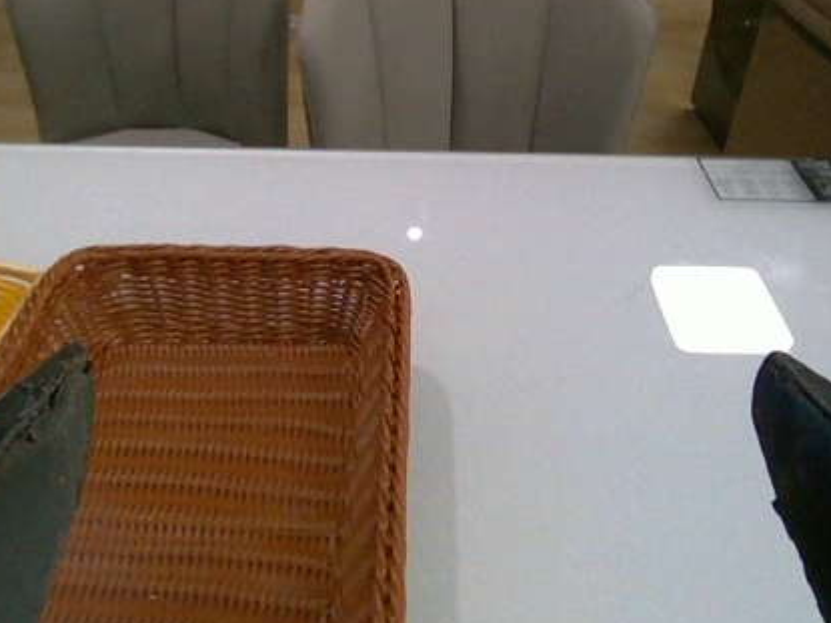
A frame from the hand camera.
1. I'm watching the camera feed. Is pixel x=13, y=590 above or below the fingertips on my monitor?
Below.
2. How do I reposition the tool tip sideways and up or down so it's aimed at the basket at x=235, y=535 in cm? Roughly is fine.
8 cm left, 31 cm down.
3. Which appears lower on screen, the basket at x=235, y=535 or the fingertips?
The basket at x=235, y=535.
